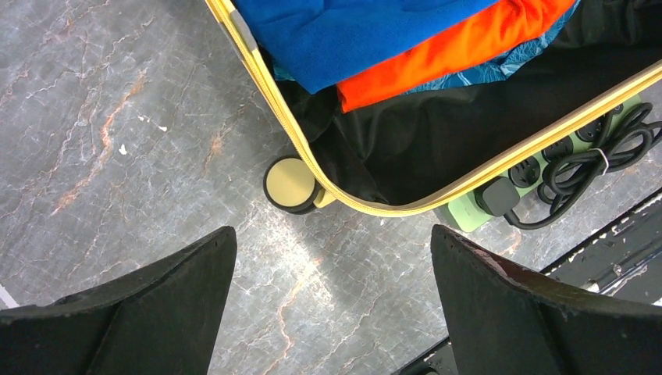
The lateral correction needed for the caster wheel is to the left.
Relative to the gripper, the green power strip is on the right.
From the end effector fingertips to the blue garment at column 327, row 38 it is 19.6 cm.
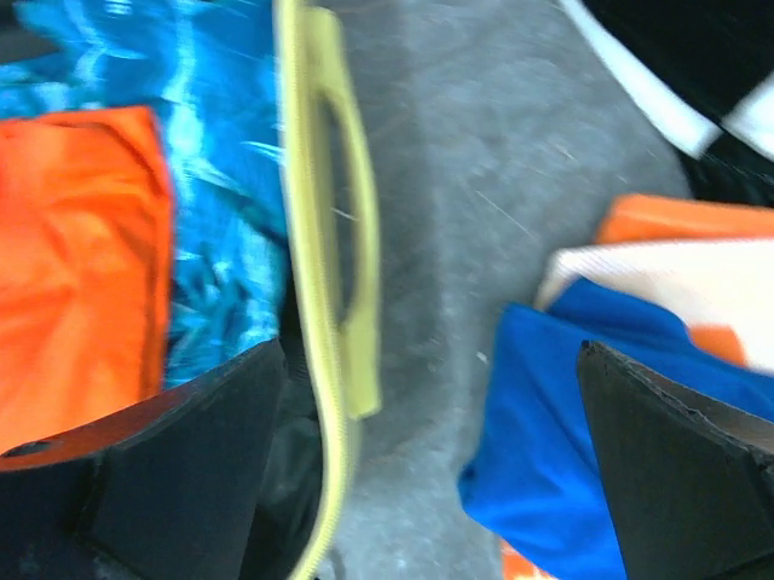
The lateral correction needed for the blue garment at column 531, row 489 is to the right.
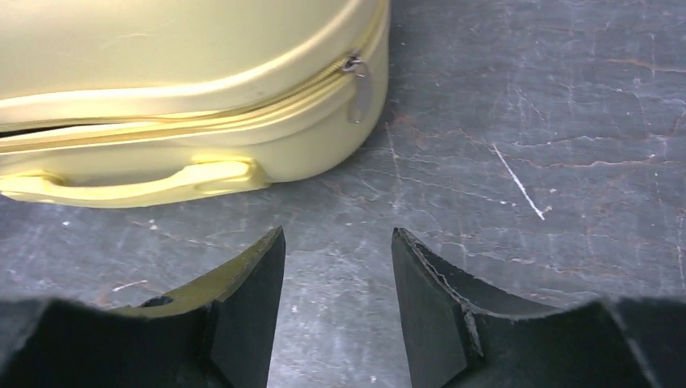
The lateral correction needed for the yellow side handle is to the left.
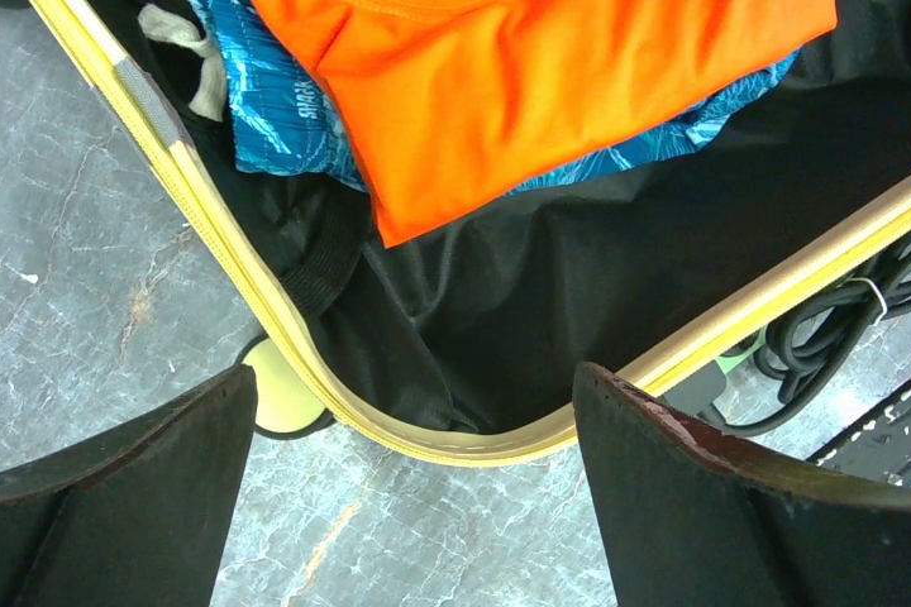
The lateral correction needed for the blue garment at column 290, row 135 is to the left.
